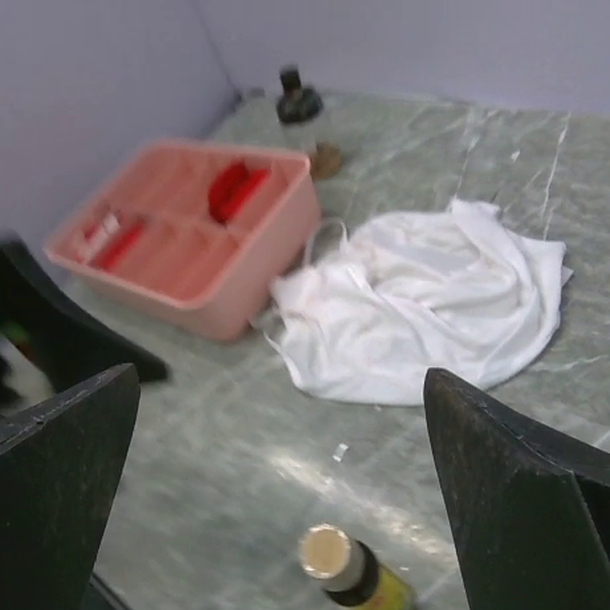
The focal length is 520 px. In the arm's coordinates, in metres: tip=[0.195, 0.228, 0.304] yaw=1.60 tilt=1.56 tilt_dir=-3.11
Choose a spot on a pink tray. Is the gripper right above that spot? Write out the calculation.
Pink tray: at (199, 272)
Spot straight below the gripper: (434, 594)
Error right in the picture ≈ -0.196 m
Error up in the picture ≈ 0.322 m
Picture right, in the arm's axes = (cos(yaw), sin(yaw)) = (cos(1.60), sin(1.60)) = (-0.029, 1.000)
Picture up, in the arm's axes = (-sin(yaw), cos(yaw)) = (-1.000, -0.029)
Move = error right × picture right + error up × picture up = -0.196 × (-0.029, 1.000) + 0.322 × (-1.000, -0.029) = (-0.316, -0.205) m
Goal = tip + move = (0.195, 0.228) + (-0.316, -0.205) = (-0.121, 0.023) m
Distance to move = √((-0.316)² + (-0.205)²) = 0.377 m
Lined up (within 0.02 m)? 0.377 ≥ 0.02, so no
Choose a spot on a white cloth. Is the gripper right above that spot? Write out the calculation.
White cloth: at (426, 291)
Spot straight below the gripper: (434, 594)
Error right in the picture ≈ 0.037 m
Error up in the picture ≈ 0.256 m
Picture right, in the arm's axes = (cos(yaw), sin(yaw)) = (cos(1.60), sin(1.60)) = (-0.029, 1.000)
Picture up, in the arm's axes = (-sin(yaw), cos(yaw)) = (-1.000, -0.029)
Move = error right × picture right + error up × picture up = 0.037 × (-0.029, 1.000) + 0.256 × (-1.000, -0.029) = (-0.257, 0.030) m
Goal = tip + move = (0.195, 0.228) + (-0.257, 0.030) = (-0.062, 0.258) m
Distance to move = √((-0.257)² + 0.030²) = 0.259 m
Lined up (within 0.02 m)? 0.259 ≥ 0.02, so no
